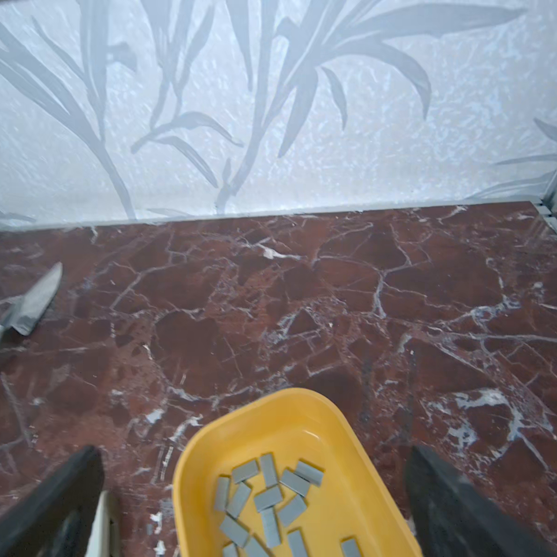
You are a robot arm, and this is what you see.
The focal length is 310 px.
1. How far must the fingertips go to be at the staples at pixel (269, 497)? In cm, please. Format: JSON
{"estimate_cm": 25.9}
